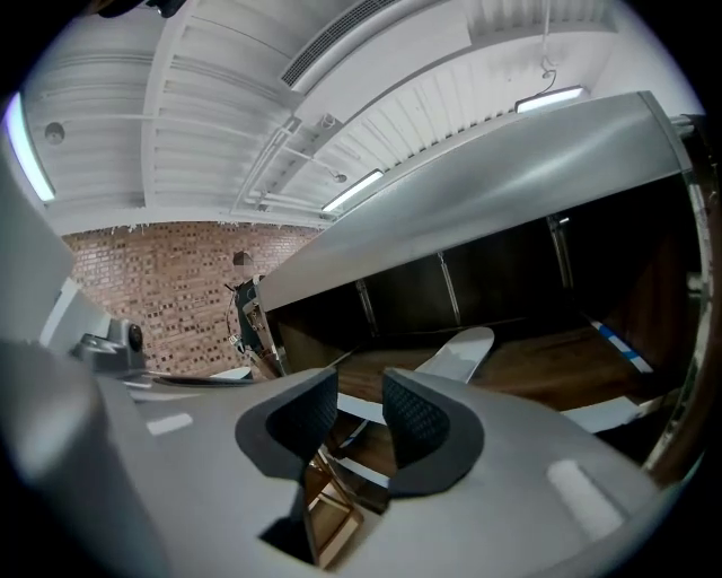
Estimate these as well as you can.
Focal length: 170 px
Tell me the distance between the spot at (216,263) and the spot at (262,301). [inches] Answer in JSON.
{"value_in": 85}
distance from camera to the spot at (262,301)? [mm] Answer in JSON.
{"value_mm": 421}
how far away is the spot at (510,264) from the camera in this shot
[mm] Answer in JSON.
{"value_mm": 393}
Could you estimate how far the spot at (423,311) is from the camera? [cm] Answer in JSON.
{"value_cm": 59}
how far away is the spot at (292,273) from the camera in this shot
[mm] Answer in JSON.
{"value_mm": 288}
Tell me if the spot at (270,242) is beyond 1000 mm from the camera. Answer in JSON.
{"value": true}
